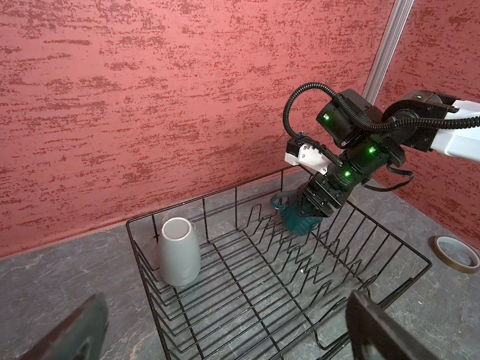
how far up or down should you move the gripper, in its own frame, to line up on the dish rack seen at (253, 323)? Move the gripper 13.3 in down.
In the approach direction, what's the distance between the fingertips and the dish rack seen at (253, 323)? 8.2 in in the pointing direction.
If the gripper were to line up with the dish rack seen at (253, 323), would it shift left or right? Right.
